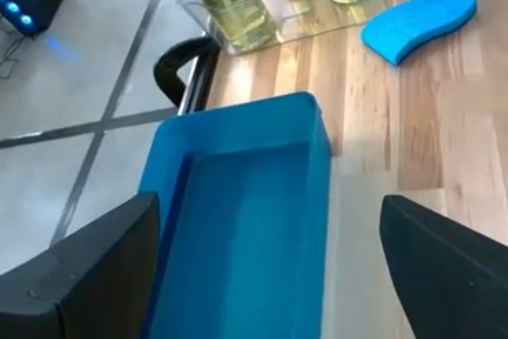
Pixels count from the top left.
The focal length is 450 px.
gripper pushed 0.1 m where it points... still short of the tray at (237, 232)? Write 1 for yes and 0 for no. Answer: 1
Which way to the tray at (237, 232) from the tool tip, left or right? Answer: left
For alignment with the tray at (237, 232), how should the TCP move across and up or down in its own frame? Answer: left: 0.012 m and down: 0.188 m
